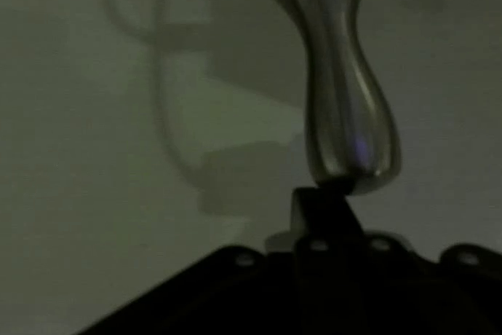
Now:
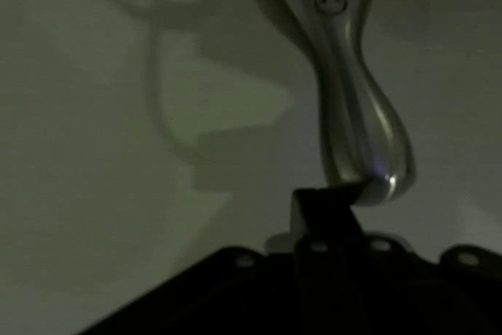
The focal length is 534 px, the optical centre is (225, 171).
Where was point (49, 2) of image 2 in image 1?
out of view
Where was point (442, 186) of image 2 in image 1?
[471, 165]
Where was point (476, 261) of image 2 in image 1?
on the gripper
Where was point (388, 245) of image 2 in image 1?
on the gripper
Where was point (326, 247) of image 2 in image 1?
on the gripper
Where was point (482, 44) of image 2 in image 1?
out of view
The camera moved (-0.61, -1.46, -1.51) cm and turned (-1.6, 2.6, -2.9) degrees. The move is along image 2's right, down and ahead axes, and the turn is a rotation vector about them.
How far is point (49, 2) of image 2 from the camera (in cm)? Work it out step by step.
In image 1: out of view, so can't triangulate
Depth by eye ≈ 31.2 cm
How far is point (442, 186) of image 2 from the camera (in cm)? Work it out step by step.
In image 1: (471, 165)
Lens distortion: small
With the camera's turn undone = (471, 165) rotated by (1.6, -2.6, 2.9) degrees = (443, 162)
Shift in y = 162 - 186 = -24 px
Pixels from centre = 162 - 171 = -9 px
Depth = (focal length · move down - pixels from centre · move ahead) / shift = (534 · (-1.46) - (-9) · (-1.51)) / (-24) = (-779.64 - 13.59) / (-24) = -793.23 / (-24) = 33.1 cm
